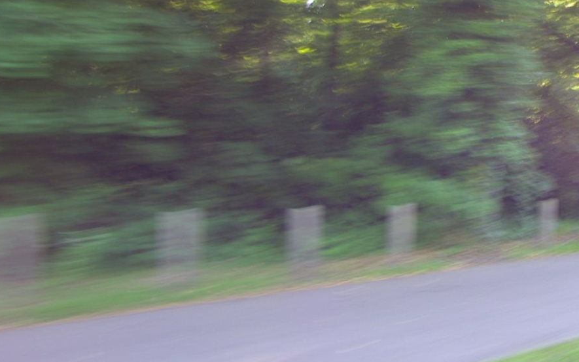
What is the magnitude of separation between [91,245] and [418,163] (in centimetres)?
668

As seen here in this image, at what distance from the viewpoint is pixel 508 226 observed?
1343 cm

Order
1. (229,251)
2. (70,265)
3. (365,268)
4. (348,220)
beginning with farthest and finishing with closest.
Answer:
(348,220) → (229,251) → (365,268) → (70,265)

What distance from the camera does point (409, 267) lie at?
29.0 ft

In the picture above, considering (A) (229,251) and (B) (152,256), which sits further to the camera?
(A) (229,251)

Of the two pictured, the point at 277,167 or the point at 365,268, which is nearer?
the point at 365,268

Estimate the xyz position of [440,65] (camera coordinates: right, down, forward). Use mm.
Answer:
(2344, -1724, 9769)

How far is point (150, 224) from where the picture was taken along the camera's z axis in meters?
8.97

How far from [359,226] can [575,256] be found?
377cm

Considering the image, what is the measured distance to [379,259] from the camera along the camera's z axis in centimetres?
937

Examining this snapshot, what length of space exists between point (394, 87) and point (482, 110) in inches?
142

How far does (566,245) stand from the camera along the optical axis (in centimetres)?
1118

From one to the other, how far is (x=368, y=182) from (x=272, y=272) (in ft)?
13.8

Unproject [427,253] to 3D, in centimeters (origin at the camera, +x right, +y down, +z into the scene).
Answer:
(215, 108, 987)

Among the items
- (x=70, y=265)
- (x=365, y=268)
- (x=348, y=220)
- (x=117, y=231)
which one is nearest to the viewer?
(x=70, y=265)

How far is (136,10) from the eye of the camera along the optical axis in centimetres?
839

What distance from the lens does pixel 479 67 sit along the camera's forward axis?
9427 mm

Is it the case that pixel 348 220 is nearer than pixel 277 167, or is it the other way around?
pixel 348 220

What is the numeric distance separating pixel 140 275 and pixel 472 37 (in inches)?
221

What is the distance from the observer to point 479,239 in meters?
10.4

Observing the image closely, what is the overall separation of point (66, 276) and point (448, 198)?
206 inches

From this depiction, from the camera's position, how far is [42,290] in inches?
291

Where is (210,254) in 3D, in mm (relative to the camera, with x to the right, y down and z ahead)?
(-1107, 1035, 9857)
